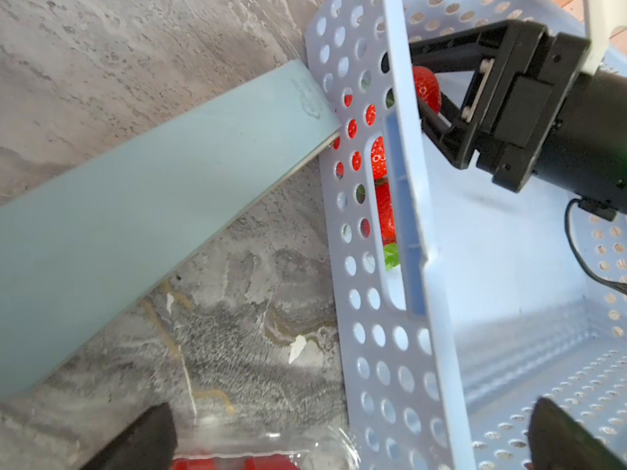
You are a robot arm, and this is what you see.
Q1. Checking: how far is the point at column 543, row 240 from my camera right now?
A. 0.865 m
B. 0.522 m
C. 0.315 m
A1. C.

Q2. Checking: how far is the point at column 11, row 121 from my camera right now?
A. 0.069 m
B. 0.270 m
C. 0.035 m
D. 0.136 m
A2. D.

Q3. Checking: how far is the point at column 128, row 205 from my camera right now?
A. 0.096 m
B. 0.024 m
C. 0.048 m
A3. A.

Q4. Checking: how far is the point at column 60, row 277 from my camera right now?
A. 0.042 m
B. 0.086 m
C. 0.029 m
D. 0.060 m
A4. B.

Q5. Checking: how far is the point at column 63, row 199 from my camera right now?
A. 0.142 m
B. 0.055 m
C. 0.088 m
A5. C.

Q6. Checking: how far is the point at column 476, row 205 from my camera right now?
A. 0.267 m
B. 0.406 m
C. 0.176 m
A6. A.

